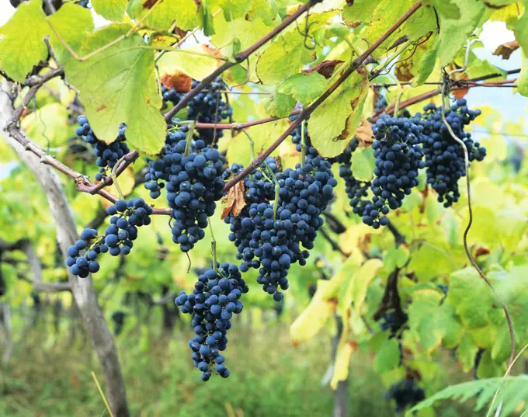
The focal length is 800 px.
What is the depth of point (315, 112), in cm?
93.1
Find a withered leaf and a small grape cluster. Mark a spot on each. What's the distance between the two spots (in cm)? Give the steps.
Withered leaf: pixel (234, 200), depth: about 90.3 cm
Small grape cluster: pixel (212, 315), depth: about 90.2 cm
Gap in the image plane: about 13.2 cm
Depth gap = 90.3 - 90.2 = 0.1 cm
Distance = sqrt(gap in the image plane^2 + depth gap^2) = sqrt(13.2^2 + 0.1^2) = 13.2 cm
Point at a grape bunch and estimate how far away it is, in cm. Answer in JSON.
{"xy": [284, 224], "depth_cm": 88.0}
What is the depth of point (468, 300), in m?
1.312
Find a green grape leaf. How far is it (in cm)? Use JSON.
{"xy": [119, 89], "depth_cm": 81.9}
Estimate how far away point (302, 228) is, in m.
0.888
